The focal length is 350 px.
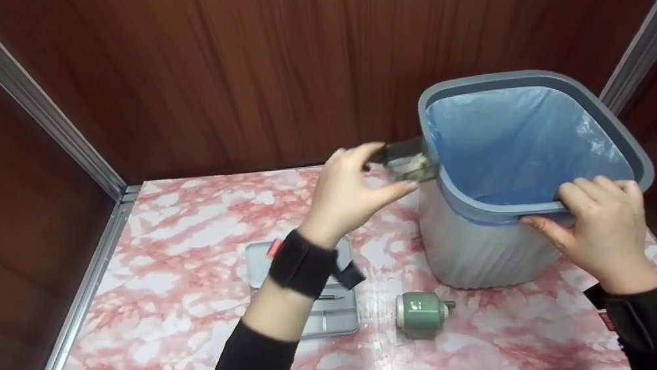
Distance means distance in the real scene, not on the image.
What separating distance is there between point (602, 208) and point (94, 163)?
3.191 feet

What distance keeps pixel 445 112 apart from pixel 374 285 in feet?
1.11

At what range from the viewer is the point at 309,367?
0.59m

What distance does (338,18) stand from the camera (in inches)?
24.40

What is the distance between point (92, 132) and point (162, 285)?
0.39 m

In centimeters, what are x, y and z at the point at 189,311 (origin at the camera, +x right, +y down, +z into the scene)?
(-26.6, 24.0, 67.1)

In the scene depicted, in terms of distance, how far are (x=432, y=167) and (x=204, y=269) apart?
53.2 cm

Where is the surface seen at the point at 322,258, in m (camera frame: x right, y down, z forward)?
(-0.006, 0.075, 0.356)

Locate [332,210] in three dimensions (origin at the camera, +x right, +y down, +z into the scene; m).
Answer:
(0.004, 0.026, 0.358)

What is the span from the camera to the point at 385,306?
63.3 cm

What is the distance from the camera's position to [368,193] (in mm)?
365

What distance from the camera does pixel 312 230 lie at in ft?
1.17

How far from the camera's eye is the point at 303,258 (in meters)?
0.34

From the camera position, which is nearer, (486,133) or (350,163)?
(350,163)

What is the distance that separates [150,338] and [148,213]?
30.6 centimetres

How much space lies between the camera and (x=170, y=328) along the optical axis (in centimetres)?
65.3

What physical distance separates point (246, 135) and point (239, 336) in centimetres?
55.0

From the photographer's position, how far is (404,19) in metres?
0.62

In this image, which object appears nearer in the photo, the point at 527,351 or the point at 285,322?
the point at 285,322

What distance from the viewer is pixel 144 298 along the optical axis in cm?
69.7
